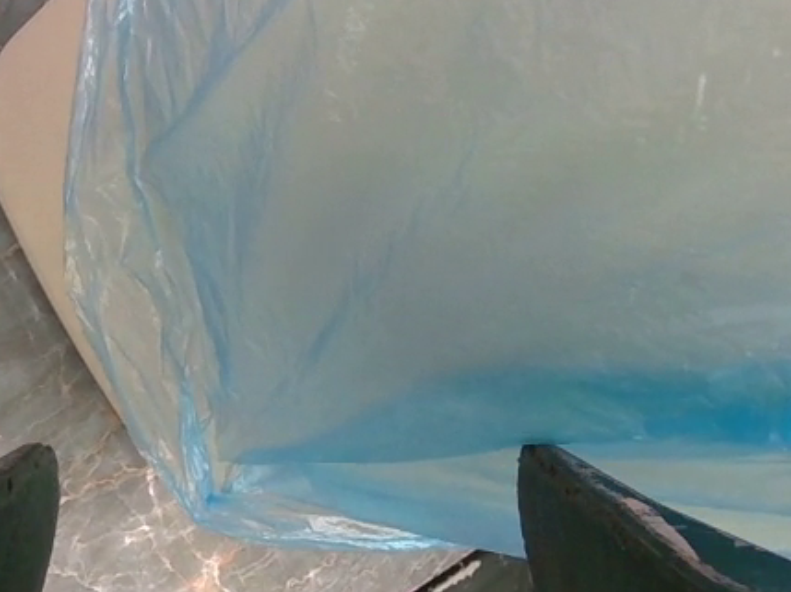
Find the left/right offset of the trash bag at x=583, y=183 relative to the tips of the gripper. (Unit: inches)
right by 2.0

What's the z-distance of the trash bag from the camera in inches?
5.2

